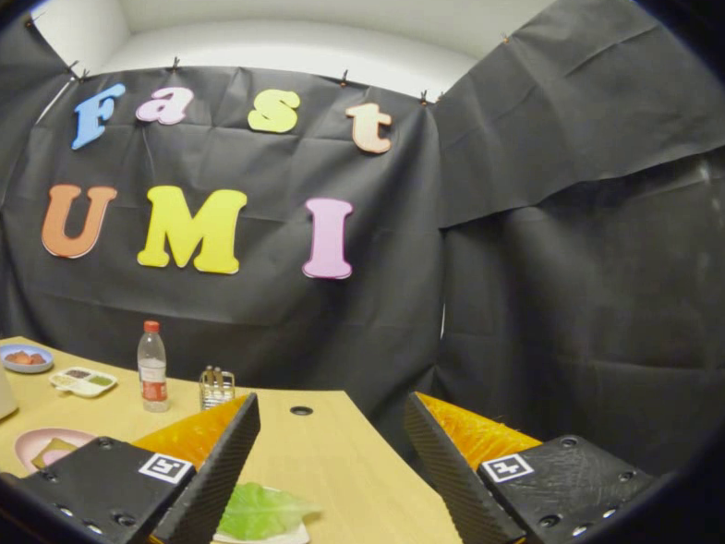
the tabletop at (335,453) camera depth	419 millimeters
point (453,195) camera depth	1052 millimeters
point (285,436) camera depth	466 millimeters
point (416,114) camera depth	1161 millimeters
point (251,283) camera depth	907 millimeters
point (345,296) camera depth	1013 millimeters
